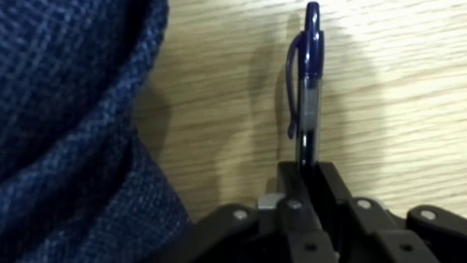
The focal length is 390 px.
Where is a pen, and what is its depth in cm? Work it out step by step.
Pixel: (311, 60)
Edge pixels: (298, 160), (309, 2)
Size in pixels = √((309 - 298)² + (160 - 2)²) = 158 px
Physical size ≈ 6.3 cm
Depth = focal length · physical size / size in pixels = 390 · 6.3 / 158 = 15.6 cm
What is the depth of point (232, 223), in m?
0.115
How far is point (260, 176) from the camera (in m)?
0.184
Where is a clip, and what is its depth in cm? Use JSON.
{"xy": [288, 80], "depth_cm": 16.9}
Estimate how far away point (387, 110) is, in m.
0.179
